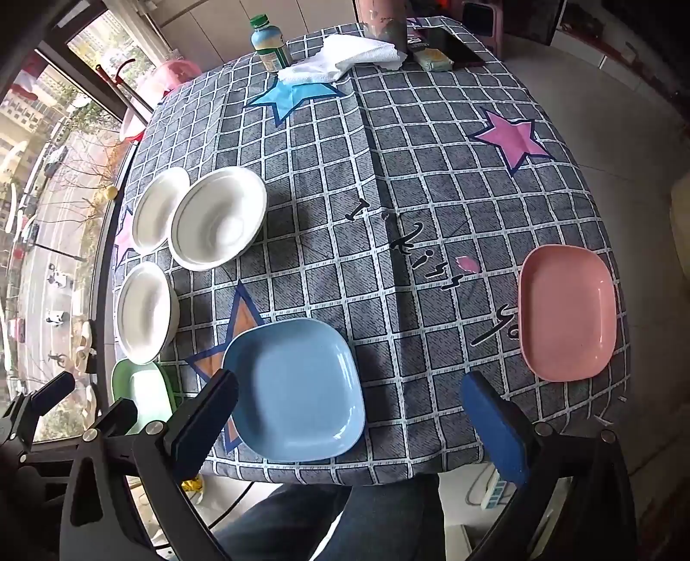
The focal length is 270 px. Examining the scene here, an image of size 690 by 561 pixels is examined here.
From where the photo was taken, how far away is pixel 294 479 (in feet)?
0.93

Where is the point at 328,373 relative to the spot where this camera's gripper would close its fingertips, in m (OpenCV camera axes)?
(-0.024, 0.052, 0.161)

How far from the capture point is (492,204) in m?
0.30

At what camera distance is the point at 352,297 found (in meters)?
0.32

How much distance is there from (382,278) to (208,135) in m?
0.44

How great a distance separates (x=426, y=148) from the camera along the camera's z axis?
0.33 m

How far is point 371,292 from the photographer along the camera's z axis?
31.2 cm

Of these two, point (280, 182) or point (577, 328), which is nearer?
point (577, 328)

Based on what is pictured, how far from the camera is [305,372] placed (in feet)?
0.97

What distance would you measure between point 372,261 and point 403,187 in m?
0.11

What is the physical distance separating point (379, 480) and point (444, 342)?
192mm

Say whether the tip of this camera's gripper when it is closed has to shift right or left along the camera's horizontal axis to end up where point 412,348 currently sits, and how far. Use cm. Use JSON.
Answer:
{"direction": "right", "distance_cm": 7.2}

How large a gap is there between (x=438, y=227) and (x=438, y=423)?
0.24 meters

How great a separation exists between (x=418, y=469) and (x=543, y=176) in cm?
43.9

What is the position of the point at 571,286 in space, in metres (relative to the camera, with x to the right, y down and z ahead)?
(0.293, -0.010, 0.262)

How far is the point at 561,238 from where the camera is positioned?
0.910 feet

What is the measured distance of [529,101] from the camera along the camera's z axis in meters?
0.30

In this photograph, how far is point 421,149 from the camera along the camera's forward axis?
1.080ft

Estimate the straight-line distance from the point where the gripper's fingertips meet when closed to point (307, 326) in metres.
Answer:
0.17

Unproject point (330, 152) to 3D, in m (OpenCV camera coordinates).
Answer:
(-0.027, -0.205, 0.351)

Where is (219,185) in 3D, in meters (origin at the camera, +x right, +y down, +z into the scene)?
(-0.184, -0.154, 0.327)

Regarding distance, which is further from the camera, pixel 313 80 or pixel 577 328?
pixel 313 80

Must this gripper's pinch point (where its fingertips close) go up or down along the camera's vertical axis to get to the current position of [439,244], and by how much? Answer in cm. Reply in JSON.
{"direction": "up", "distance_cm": 9.7}

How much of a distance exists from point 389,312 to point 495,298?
13.2 centimetres
